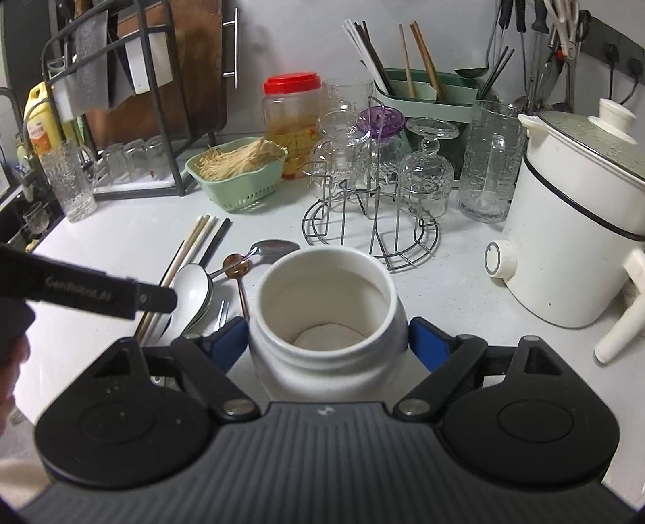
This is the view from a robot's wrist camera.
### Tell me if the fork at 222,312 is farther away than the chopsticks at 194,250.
No.

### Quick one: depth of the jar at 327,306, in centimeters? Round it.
Estimated at 16 cm.

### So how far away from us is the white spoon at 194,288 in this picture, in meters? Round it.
It's roughly 0.27 m from the lens.

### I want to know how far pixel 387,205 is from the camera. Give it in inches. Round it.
Approximately 15 in.

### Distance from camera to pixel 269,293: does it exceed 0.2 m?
No.

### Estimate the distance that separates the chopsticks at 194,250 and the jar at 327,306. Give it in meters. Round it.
About 0.26 m, straight-line.

